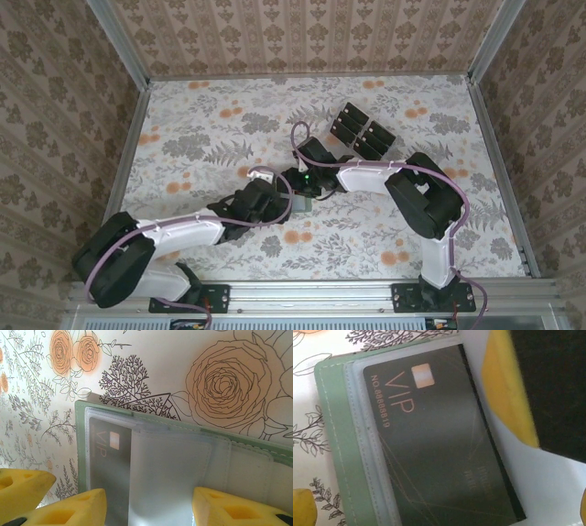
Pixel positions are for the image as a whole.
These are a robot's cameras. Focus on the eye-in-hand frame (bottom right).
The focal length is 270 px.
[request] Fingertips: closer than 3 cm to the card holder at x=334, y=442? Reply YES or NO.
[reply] NO
